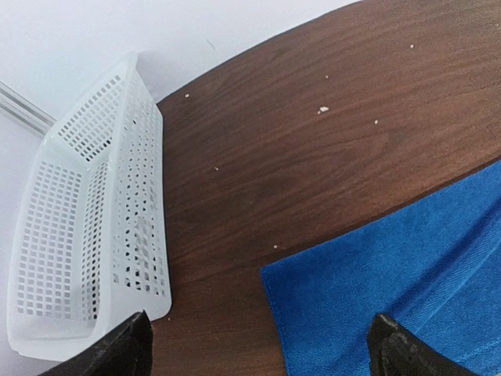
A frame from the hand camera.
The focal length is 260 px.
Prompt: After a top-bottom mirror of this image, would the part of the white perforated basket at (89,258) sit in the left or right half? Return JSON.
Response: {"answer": "left"}

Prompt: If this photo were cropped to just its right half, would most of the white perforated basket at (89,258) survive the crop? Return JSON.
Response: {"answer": "no"}

